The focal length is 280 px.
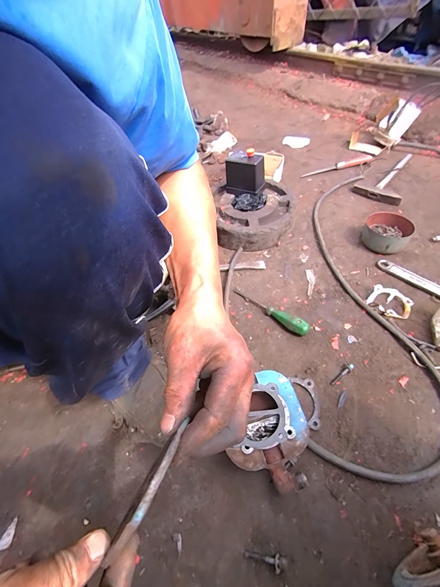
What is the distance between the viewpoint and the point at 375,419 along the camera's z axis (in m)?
0.430

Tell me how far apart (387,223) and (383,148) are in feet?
1.529

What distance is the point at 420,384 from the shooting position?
1.511 feet

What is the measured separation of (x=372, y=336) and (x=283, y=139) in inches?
33.49

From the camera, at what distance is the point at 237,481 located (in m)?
0.390

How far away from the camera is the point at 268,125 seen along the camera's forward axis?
3.880ft

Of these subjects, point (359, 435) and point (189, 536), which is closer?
point (189, 536)

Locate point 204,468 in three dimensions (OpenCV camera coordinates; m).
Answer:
(-0.023, 0.252, 0.405)

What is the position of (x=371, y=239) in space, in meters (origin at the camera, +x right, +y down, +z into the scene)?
(0.348, -0.123, 0.643)

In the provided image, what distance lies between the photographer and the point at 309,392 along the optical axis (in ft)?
1.509

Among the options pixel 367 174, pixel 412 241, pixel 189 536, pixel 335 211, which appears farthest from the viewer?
pixel 367 174

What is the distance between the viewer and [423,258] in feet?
2.111

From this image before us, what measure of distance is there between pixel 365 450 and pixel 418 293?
35.0 cm

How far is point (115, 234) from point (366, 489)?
45.1 cm

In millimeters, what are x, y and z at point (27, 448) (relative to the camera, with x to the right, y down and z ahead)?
(-296, 239, 432)

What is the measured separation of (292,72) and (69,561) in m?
1.883

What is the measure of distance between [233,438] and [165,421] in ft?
0.174

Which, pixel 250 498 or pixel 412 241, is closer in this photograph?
pixel 250 498

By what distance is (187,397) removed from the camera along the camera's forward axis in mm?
214

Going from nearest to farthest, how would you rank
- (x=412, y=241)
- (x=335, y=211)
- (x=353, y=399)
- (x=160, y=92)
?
1. (x=160, y=92)
2. (x=353, y=399)
3. (x=412, y=241)
4. (x=335, y=211)

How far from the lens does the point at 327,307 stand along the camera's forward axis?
1.889 feet

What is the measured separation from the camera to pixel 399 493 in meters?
0.371

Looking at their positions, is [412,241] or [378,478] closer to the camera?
[378,478]
